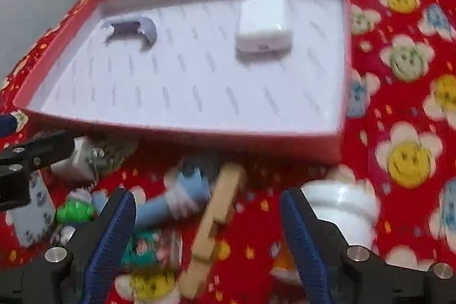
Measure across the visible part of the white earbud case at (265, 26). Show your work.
Physical span ≈ 3.9 cm
Opposite edges: (236, 30), (289, 24)
Span in pixels = sqrt((289 - 236)^2 + (30 - 24)^2) = 53 px
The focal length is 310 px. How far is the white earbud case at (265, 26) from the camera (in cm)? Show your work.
Depth = focal length * physical span / span in pixels = 310 * 3.9 / 53 = 22.8 cm
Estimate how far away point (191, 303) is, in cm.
14.1
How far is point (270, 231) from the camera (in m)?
0.151
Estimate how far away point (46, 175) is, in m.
0.229
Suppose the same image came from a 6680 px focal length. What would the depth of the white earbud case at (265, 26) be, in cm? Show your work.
Depth = focal length * physical span / span in pixels = 6680 * 3.9 / 53 = 491.5 cm
